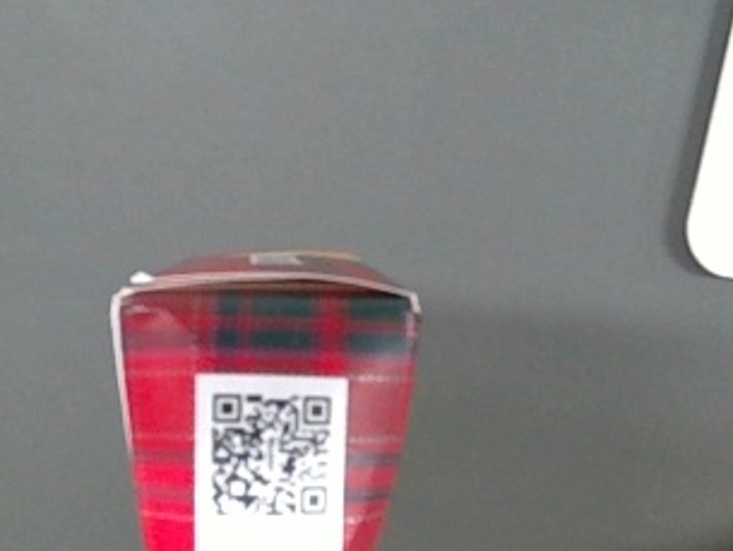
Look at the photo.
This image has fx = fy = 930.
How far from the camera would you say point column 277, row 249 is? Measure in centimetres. roughly 58.3 centimetres
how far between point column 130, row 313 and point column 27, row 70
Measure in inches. roughly 18.8 inches
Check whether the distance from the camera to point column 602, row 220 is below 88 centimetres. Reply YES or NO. YES
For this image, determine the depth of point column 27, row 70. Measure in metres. roughly 0.541 metres
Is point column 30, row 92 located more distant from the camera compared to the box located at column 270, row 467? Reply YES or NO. YES
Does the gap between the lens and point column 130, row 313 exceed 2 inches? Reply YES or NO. YES
